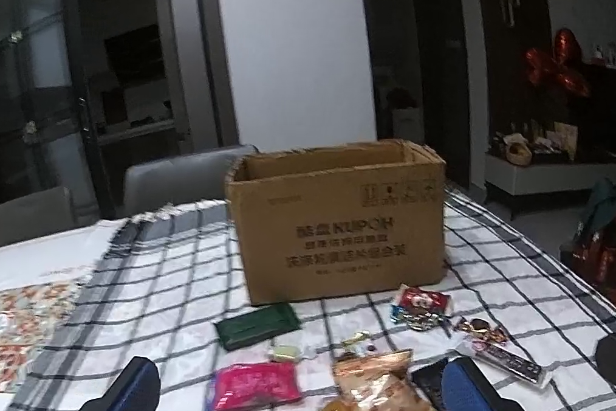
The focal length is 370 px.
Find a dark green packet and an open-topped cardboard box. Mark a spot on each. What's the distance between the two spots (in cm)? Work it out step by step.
Dark green packet: pixel (257, 324), depth ≈ 39.3 cm
Open-topped cardboard box: pixel (342, 233), depth ≈ 39.8 cm
Gap in the image plane ≈ 13.3 cm
Depth gap = 39.8 − 39.3 = 0.5 cm
Straight-line distance = √(gap in the image plane² + depth gap²) = √(13.3² + 0.5²) = 13.3 cm
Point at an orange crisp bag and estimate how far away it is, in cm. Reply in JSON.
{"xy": [387, 404], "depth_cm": 25.6}
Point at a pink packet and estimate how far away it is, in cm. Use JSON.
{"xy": [255, 385], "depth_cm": 29.6}
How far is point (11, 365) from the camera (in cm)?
36.9
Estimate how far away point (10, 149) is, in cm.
147.3
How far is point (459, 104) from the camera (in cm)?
272.8
